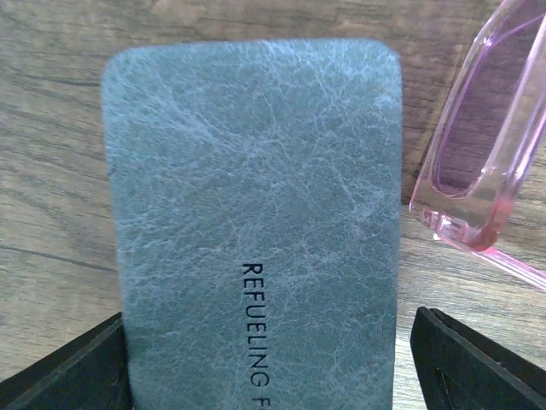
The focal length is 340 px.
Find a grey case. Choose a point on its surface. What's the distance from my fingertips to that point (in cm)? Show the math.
Where the fingertips would meet: pixel (278, 329), depth ≈ 9.5 cm
Grey case: pixel (254, 151), depth ≈ 7.1 cm
Ahead = object depth - fingertip depth = 7.1 - 9.5 = -2.4 cm
Right of the fingertips ≈ -0.5 cm
Down from the fingertips ≈ -4.7 cm
Total distance = √(ahead² + right² + down²) = √((-2.4)² + (-0.5)² + (-4.7)²) = 5.3 cm
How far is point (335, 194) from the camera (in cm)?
7.2
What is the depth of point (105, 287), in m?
0.115
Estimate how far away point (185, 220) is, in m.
0.074
